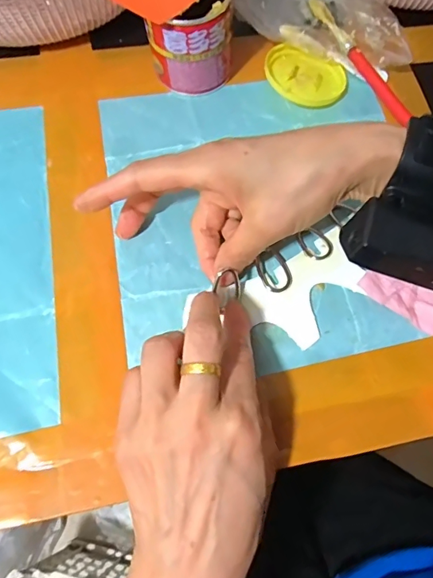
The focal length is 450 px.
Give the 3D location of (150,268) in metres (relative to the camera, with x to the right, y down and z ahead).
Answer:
(-0.045, -0.015, 0.310)

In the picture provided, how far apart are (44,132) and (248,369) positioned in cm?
24.4

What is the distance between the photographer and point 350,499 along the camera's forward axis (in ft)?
1.445

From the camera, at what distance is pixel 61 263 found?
30.9 cm

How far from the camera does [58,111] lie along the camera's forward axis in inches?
13.86

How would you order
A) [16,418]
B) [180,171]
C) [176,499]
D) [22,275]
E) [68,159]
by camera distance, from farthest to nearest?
[68,159] → [22,275] → [16,418] → [180,171] → [176,499]

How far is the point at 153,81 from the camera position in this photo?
36.1cm

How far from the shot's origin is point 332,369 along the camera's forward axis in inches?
11.19

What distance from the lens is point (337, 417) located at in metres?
0.273

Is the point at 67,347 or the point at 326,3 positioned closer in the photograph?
the point at 67,347

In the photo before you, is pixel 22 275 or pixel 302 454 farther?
pixel 22 275

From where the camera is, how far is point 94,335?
0.289 m

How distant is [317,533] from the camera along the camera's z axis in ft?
1.408

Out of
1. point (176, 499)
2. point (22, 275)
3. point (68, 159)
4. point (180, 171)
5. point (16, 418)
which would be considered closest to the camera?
point (176, 499)

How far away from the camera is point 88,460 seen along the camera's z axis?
0.274 meters

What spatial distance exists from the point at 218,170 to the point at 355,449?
181mm

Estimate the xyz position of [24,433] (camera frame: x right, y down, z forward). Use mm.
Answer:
(-112, 84, 279)

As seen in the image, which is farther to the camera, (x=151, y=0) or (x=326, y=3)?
(x=326, y=3)

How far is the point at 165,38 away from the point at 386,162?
0.184 meters

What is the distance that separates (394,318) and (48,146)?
281 millimetres

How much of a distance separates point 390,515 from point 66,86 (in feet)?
1.579

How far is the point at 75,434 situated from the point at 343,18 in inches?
14.76

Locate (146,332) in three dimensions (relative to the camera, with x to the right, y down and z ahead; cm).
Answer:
(-4.5, 2.7, 29.6)
